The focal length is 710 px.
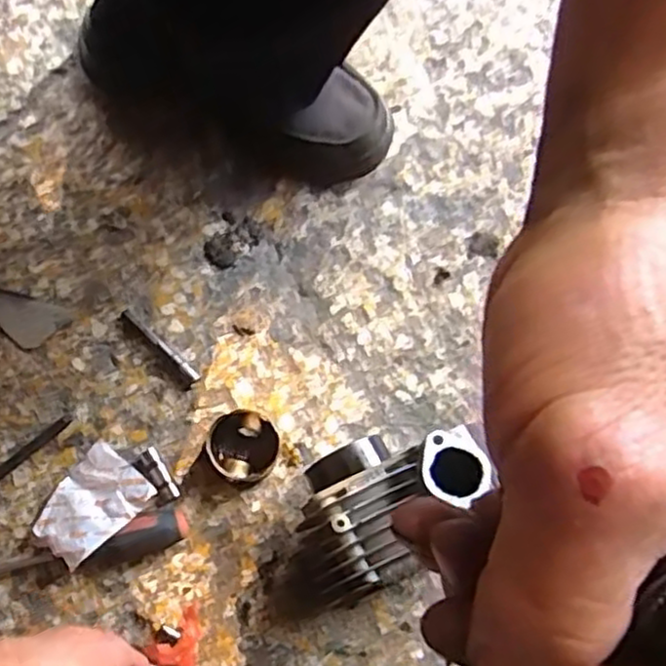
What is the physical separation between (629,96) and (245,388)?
0.408 metres

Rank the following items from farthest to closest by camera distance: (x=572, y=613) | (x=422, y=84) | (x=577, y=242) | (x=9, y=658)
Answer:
1. (x=422, y=84)
2. (x=9, y=658)
3. (x=577, y=242)
4. (x=572, y=613)

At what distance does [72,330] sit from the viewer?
1.748 ft

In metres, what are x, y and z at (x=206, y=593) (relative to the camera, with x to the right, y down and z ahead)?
(-0.092, 0.190, 0.488)

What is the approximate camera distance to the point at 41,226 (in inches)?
21.87

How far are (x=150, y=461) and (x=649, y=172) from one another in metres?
0.416

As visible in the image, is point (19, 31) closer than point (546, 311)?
No

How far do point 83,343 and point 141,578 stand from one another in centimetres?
18.7

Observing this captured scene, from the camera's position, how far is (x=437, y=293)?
597mm

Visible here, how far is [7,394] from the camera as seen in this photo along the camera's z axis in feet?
1.663

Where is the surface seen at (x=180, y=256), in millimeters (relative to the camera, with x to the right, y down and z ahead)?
(-125, -60, 569)

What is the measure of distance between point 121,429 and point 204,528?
0.325 ft

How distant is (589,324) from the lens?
5.42 inches

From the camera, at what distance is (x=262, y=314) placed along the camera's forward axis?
56.7 centimetres

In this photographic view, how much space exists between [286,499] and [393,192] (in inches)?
10.42

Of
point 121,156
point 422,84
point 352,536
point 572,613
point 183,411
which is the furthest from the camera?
point 422,84

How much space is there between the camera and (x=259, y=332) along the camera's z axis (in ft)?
1.842

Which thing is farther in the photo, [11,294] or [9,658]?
[11,294]

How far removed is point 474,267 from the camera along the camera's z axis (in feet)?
1.996

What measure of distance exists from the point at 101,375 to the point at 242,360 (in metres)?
0.110

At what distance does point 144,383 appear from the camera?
53.0cm

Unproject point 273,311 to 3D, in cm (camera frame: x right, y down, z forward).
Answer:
(-5.1, -1.5, 57.0)

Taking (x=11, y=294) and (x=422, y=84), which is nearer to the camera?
(x=11, y=294)
